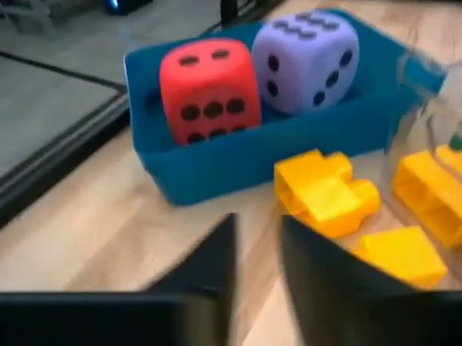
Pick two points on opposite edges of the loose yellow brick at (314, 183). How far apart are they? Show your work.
True size ≈ 7.1 cm
Edges: (290, 159), (358, 227)
Size in pixels = sqrt((358 - 290)^2 + (227 - 159)^2) = 96 px
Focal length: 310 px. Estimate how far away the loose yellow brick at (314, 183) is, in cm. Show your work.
Distance = focal length * true size / size in pixels = 310 * 7.1 / 96 = 22.9 cm
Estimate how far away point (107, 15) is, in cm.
330.8
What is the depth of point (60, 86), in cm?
235.4
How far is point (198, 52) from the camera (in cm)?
27.6
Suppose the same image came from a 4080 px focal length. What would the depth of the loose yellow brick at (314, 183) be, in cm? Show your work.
Distance = focal length * true size / size in pixels = 4080 * 7.1 / 96 = 301.8 cm
